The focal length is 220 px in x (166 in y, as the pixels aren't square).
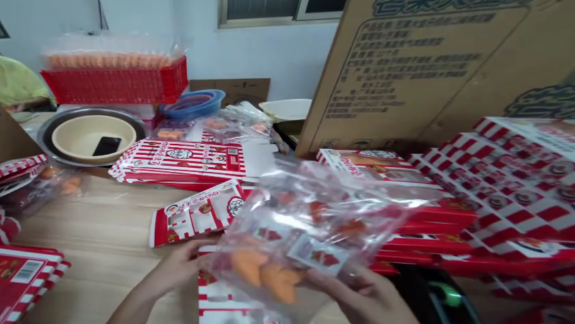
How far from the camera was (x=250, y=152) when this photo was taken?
711 millimetres

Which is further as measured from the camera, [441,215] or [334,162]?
[334,162]

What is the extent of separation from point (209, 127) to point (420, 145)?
1.821 feet

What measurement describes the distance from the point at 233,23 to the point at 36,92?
1514 mm

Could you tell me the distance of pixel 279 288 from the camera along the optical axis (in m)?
0.25

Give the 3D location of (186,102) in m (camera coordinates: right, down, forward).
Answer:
(-0.458, -0.390, 0.969)

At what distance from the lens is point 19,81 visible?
0.76 meters

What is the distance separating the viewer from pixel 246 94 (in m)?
1.80

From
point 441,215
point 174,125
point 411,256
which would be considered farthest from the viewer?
point 174,125

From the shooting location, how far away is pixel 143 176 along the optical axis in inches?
18.87

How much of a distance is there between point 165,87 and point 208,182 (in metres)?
0.45

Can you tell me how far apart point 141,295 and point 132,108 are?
0.81m

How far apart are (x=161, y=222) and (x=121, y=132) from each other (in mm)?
517

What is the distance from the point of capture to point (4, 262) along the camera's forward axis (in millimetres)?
188

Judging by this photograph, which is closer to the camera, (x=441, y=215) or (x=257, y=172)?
(x=441, y=215)

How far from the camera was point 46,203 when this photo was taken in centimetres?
37.4

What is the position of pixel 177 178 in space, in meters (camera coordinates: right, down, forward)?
(-0.274, 0.054, 0.513)

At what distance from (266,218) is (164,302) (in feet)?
0.95

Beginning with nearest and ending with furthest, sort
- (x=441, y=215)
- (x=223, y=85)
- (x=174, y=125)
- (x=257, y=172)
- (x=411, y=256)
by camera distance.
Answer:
(x=441, y=215) < (x=411, y=256) < (x=257, y=172) < (x=174, y=125) < (x=223, y=85)

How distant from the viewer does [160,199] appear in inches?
20.37

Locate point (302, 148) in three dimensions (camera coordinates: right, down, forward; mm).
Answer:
(27, -38, 507)

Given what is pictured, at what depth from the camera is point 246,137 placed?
788mm
